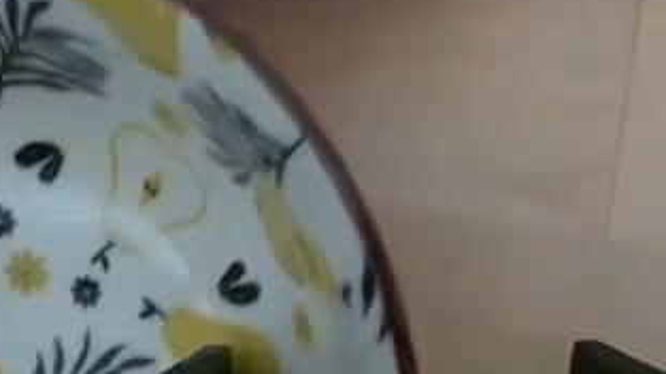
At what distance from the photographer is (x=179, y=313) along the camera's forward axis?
0.116m

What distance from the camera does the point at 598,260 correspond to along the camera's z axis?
0.405 ft

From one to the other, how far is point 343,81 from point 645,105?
0.185ft

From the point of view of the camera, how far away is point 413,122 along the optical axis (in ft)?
0.434

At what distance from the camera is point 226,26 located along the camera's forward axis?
14.2 cm

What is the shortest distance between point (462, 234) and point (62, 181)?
73mm

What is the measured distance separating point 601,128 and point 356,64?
4.8 centimetres

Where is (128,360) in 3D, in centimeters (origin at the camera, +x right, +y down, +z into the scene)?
(-3.6, 3.1, 11.7)

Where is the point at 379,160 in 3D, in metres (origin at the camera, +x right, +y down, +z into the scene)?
(0.009, -0.005, 0.132)

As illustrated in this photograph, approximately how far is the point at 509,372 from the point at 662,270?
0.033m

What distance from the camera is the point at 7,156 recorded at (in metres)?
0.119

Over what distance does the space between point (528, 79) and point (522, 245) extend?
31 millimetres

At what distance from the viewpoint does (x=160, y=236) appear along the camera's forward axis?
0.384ft

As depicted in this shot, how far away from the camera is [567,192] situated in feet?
0.413

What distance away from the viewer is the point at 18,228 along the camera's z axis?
0.122 m

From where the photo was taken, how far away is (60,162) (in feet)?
0.389

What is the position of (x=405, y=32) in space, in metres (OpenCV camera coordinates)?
(0.014, -0.030, 0.135)
